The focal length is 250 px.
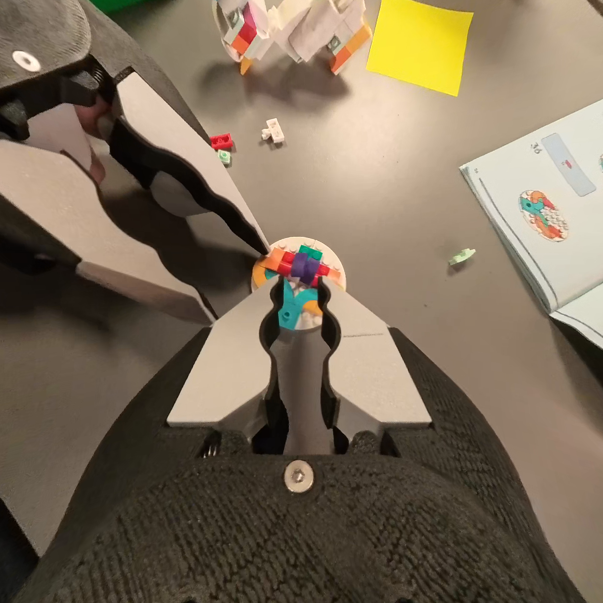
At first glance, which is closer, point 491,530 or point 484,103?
point 491,530

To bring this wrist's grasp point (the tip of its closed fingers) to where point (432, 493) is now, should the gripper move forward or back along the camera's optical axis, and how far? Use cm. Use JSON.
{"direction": "back", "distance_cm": 10.6}

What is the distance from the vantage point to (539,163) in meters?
0.20

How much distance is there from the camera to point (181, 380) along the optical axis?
7.5cm

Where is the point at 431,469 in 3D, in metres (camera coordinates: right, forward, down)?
(0.028, 0.055, 0.036)

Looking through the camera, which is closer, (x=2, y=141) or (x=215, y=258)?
(x=2, y=141)

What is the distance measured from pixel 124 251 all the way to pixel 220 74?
0.17 metres

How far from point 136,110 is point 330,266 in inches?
4.98

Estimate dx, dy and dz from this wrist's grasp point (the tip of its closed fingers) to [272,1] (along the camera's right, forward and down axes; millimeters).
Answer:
(-23, 49, -226)

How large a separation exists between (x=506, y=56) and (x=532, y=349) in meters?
0.24

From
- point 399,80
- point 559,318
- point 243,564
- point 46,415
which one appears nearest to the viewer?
point 243,564

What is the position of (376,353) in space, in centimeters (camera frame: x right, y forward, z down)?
(2.5, 8.4, 1.7)

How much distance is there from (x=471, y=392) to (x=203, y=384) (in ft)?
0.59

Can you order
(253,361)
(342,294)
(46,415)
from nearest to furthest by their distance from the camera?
(253,361), (342,294), (46,415)

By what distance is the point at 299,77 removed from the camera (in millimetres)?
195

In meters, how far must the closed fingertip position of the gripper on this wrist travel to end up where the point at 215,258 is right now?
0.06

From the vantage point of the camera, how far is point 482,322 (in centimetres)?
18.0

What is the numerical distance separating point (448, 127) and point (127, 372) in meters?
0.29

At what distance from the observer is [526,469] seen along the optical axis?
168 millimetres

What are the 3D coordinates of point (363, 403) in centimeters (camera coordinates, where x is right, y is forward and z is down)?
(1.7, 6.8, 2.8)

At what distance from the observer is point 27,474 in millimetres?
146

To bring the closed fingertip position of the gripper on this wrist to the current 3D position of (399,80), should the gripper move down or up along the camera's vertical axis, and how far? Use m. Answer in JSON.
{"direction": "up", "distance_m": 0.163}

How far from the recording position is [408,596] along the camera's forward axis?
37 millimetres

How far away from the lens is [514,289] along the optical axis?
18.6 centimetres

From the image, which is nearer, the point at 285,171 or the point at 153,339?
the point at 153,339

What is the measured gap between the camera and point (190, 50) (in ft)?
0.63

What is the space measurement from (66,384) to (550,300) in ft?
1.06
